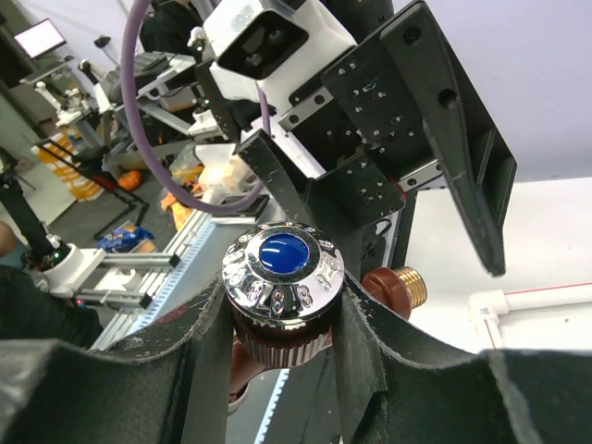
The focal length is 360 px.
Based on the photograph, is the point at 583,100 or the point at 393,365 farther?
the point at 583,100

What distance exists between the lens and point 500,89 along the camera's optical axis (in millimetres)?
638

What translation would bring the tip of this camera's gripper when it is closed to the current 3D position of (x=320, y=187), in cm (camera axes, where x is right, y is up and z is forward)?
(2.0, 4.5, 8.6)

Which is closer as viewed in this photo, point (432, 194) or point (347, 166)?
point (347, 166)

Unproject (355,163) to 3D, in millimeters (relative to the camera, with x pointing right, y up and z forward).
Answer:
(37, 38, 222)

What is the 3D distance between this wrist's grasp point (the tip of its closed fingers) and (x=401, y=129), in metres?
0.114

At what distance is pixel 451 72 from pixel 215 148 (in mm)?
948

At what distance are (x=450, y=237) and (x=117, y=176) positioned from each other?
369.7 cm

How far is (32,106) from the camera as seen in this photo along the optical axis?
4.070 metres

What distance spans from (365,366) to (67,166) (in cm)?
462.5

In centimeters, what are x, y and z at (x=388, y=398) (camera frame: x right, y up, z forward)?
(1.6, -2.9, 6.1)

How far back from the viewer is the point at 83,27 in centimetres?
328.1

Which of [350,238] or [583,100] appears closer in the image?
[350,238]

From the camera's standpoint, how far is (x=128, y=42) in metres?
0.166

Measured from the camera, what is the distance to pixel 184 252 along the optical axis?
93.0 cm

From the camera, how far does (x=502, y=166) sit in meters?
0.193

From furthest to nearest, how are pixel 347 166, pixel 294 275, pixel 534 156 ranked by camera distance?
pixel 534 156, pixel 347 166, pixel 294 275

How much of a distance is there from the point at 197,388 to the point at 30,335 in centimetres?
106.4

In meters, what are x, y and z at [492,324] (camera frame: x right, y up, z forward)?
(0.257, -0.130, 0.470)

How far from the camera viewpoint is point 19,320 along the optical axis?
0.878 meters

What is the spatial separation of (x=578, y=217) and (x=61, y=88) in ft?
12.965

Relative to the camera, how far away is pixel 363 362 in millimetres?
79

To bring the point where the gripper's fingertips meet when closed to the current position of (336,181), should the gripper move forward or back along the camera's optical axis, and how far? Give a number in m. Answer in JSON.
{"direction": "forward", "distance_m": 0.084}

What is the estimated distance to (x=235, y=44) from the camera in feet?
0.584

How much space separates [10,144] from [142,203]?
6.967 ft

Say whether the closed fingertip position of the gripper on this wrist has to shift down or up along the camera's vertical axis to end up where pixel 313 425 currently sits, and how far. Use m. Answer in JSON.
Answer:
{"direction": "down", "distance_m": 0.248}

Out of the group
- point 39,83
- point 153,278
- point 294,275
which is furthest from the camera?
point 39,83
